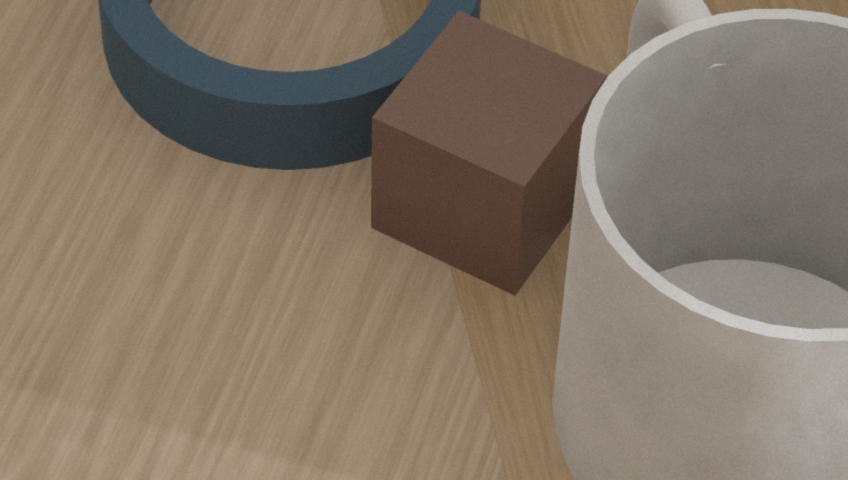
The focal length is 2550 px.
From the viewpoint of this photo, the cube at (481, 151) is 23.1 inches away.
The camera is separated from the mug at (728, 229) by 23.8 inches.
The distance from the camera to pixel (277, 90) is 24.4 inches.
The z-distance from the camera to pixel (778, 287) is 24.0 inches.
